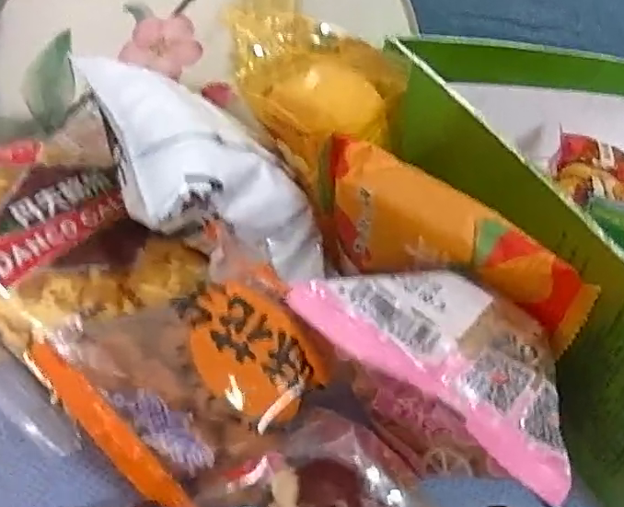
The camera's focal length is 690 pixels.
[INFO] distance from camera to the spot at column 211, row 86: 277 millimeters
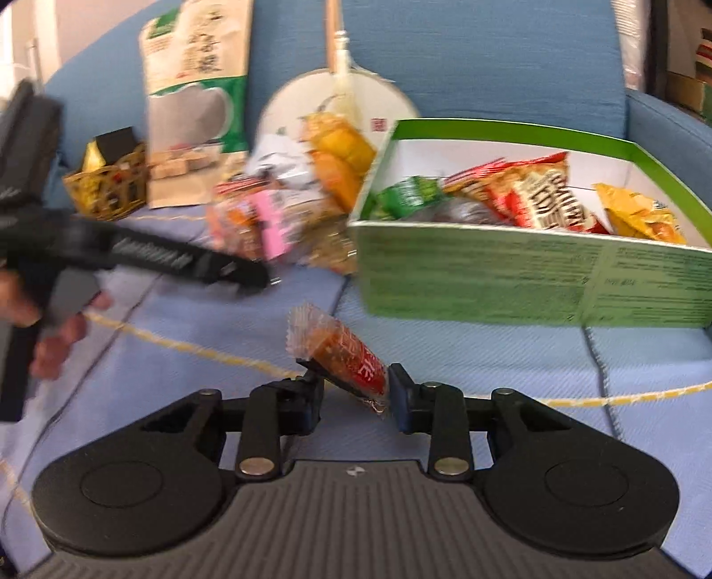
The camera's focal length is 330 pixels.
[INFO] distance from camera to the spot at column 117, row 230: 101 millimeters
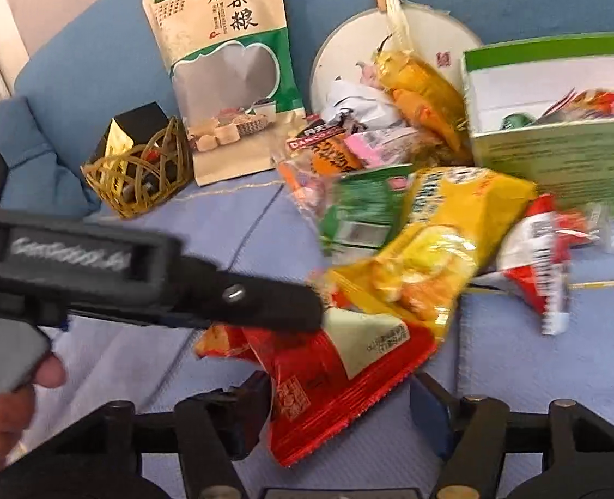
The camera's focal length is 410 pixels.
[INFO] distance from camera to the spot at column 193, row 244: 356 millimeters
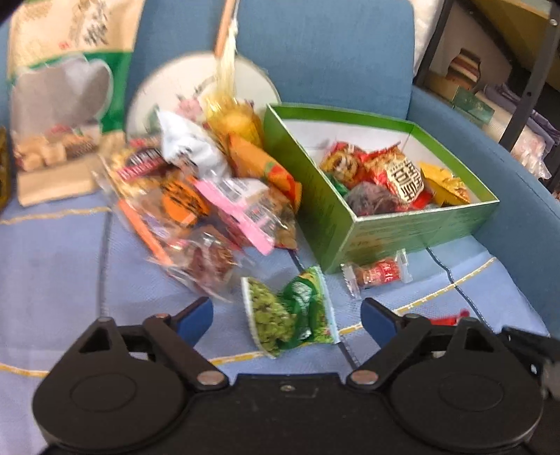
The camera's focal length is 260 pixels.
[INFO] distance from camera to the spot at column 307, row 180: 221 millimeters
